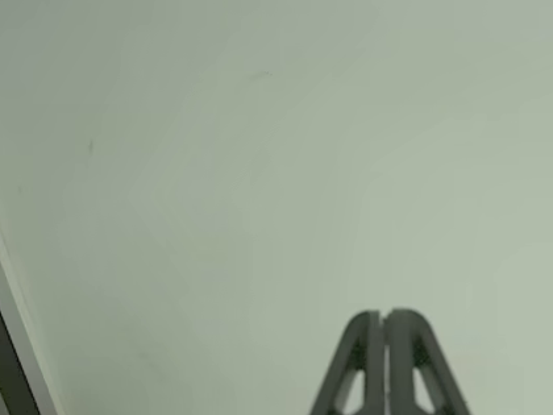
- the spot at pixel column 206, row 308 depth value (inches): 30.6
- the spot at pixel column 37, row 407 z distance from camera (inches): 34.8
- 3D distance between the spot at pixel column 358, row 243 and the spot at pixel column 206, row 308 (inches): 8.1
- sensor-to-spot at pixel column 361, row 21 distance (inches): 23.7
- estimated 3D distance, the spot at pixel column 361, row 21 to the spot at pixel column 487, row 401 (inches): 19.2
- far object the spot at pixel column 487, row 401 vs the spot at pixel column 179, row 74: spot at pixel column 487, row 401
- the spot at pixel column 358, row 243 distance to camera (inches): 27.7
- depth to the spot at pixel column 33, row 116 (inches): 27.5
